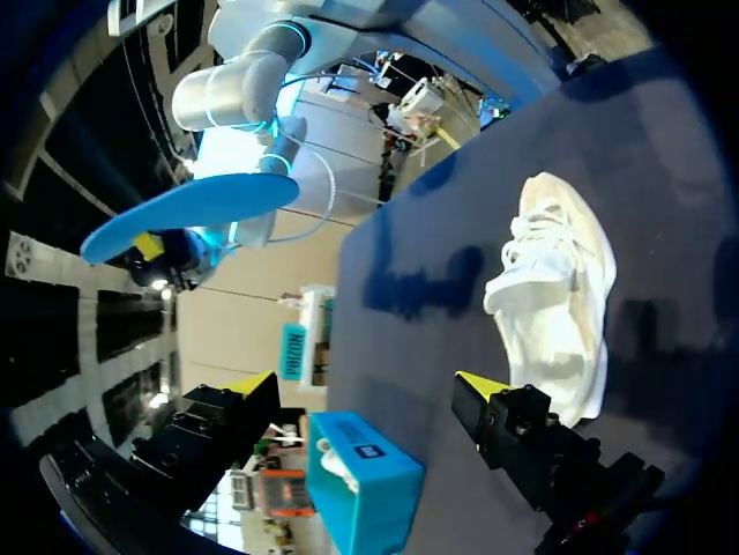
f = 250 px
**Question:** Where along the depth axis is the spot at pixel column 288, row 294, counting from the camera in centimetres?
**Answer:** About 189.0 centimetres.

**Question:** What's the camera's distance to the spot at pixel column 360, row 415 in centimetres?
**Answer:** The camera is 63.8 centimetres from the spot at pixel column 360, row 415.

**Question:** Which of the spot at pixel column 238, row 258 and the spot at pixel column 567, row 296 is the camera farther from?
**Answer:** The spot at pixel column 238, row 258, I'd say.

**Question:** Can you tell how far the spot at pixel column 424, row 143 is from the camera in centimetres?
**Answer:** Its depth is about 196.7 centimetres.

**Question:** How far away from the viewer does the spot at pixel column 499, row 363 sit in centimetres?
**Answer:** 29.3 centimetres.

**Question:** Give the depth of the spot at pixel column 510, row 189 relative to the camera. Report lengths in centimetres.
**Answer:** Close to 31.2 centimetres.

**Question:** what is distance between the spot at pixel column 424, row 143 and the spot at pixel column 360, row 415
Report lengths in centimetres.
**Answer:** Roughly 221.1 centimetres in a straight line.

